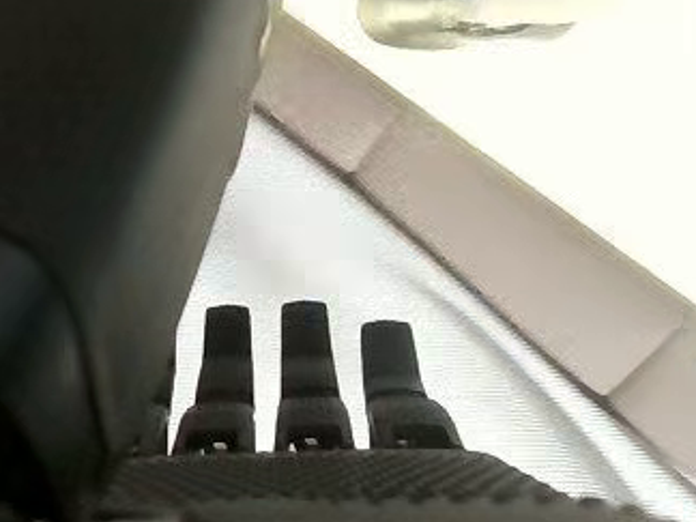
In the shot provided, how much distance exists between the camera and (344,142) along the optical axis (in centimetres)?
48.1

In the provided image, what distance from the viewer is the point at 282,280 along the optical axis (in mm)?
400

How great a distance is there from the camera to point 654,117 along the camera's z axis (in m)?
0.603

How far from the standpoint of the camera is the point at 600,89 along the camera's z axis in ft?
1.992

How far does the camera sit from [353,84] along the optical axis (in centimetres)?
48.3

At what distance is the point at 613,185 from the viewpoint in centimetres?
61.8

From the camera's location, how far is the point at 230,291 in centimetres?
37.8
